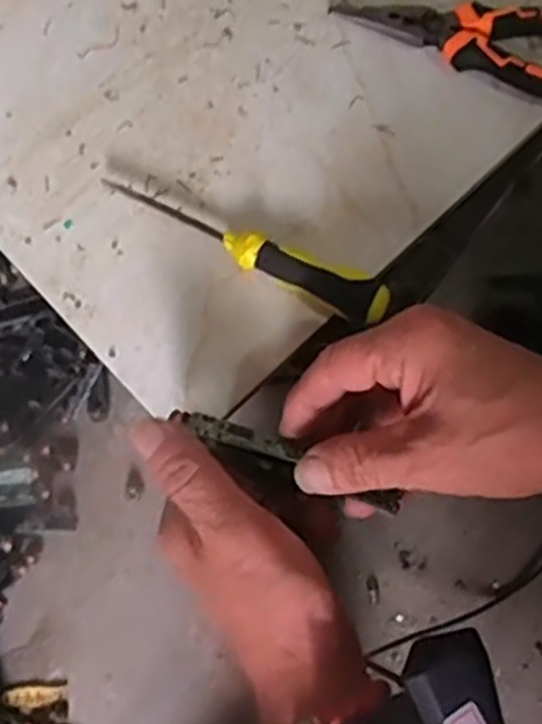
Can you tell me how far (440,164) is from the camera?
0.419 metres

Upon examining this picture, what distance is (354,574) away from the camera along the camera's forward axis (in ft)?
2.543

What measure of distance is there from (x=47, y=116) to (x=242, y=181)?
0.115 metres

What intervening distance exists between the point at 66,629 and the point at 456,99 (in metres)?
0.621

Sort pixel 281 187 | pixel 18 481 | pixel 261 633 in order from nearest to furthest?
pixel 261 633, pixel 281 187, pixel 18 481

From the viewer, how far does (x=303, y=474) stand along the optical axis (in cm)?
33.3

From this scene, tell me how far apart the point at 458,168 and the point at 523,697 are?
51.2 centimetres

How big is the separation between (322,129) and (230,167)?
0.179ft

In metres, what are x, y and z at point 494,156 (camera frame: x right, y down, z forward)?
(0.119, -0.110, 0.414)

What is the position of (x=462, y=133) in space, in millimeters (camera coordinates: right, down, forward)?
(103, -124, 422)

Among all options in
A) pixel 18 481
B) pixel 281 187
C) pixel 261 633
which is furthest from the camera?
pixel 18 481

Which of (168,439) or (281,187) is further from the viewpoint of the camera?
(281,187)

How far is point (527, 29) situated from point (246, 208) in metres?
0.186

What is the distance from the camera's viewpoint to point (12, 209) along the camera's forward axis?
42.9 cm

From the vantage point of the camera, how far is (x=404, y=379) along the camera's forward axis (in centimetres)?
31.5

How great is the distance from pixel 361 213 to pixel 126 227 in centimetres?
12.1

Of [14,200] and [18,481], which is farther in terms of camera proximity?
[18,481]

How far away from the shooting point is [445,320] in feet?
1.016

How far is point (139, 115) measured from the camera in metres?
0.441

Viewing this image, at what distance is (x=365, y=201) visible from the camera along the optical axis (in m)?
0.415

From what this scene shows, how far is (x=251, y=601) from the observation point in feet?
1.010

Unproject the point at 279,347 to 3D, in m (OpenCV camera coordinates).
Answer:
(0.005, -0.008, 0.397)

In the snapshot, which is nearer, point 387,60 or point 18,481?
point 387,60
